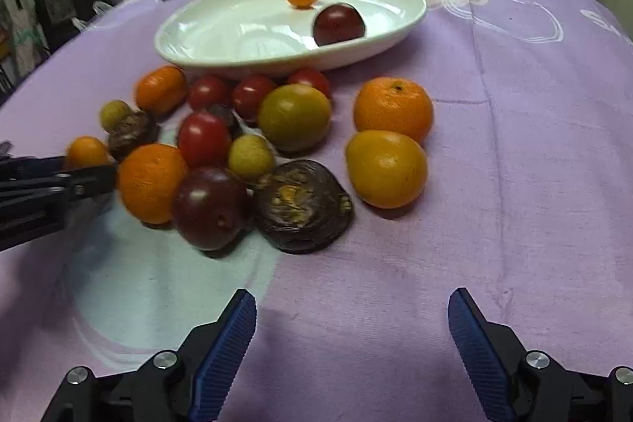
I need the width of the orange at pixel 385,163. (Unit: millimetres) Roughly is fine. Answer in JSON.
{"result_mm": 36}
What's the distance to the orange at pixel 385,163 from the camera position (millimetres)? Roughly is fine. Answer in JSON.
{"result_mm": 144}
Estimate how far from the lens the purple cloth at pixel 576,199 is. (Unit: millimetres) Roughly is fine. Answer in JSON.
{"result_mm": 160}
